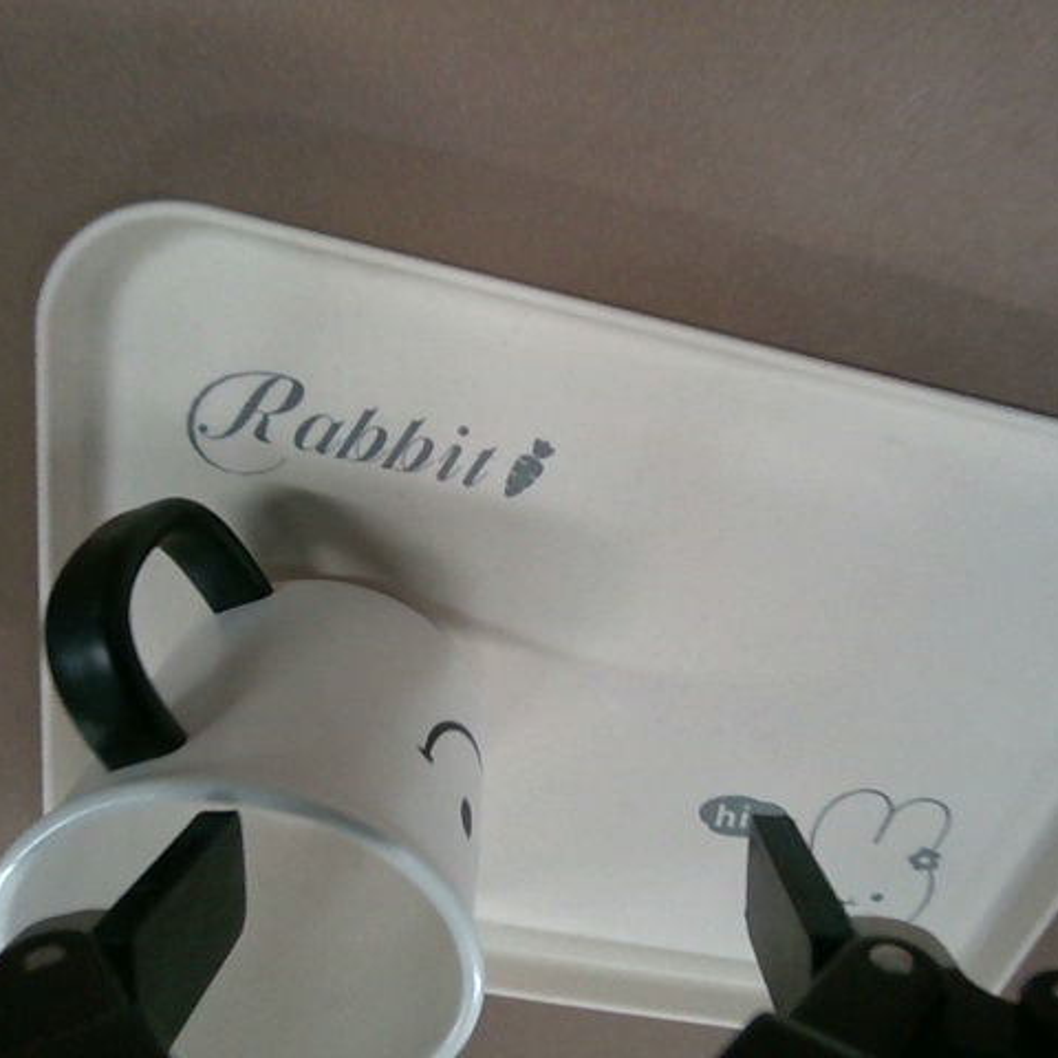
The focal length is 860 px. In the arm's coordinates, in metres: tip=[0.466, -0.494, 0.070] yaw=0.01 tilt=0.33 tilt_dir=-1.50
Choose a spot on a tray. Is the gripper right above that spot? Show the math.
Tray: pixel (741, 578)
Going straight down, the gripper lands at: (504, 655)
Gap right in the picture ~ 0.063 m
Gap up in the picture ~ 0.022 m
Picture right, in the arm's axes = (cos(yaw), sin(yaw)) = (cos(0.01), sin(0.01)) = (1.000, 0.010)
Picture up, in the arm's axes = (-sin(yaw), cos(yaw)) = (-0.010, 1.000)
Move = gap right * picture right + gap up * picture up = 0.063 * (1.000, 0.010) + 0.022 * (-0.010, 1.000) = (0.063, 0.023) m
Target = tip + move = (0.466, -0.494) + (0.063, 0.023) = (0.529, -0.471) m
Length of the move = sqrt(0.063**2 + 0.023**2) = 0.067 m
Lined up (within 0.02 m)? 0.067 >= 0.02, so no
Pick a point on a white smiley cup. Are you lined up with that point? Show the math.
White smiley cup: pixel (314, 715)
Going straight down, the gripper lands at: (504, 655)
Gap right in the picture ~ -0.034 m
Gap up in the picture ~ 0.026 m (measured in the arm's xy plane; from this camera angle, the point appears below the landing spot)
Picture right, in the arm's axes = (cos(yaw), sin(yaw)) = (cos(0.01), sin(0.01)) = (1.000, 0.010)
Picture up, in the arm's axes = (-sin(yaw), cos(yaw)) = (-0.010, 1.000)
Move = gap right * picture right + gap up * picture up = -0.034 * (1.000, 0.010) + 0.026 * (-0.010, 1.000) = (-0.034, 0.026) m
Target = tip + move = (0.466, -0.494) + (-0.034, 0.026) = (0.432, -0.468) m
Length of the move = sqrt((-0.034)**2 + 0.026**2) = 0.043 m
Lined up (within 0.02 m)? 0.043 >= 0.02, so no
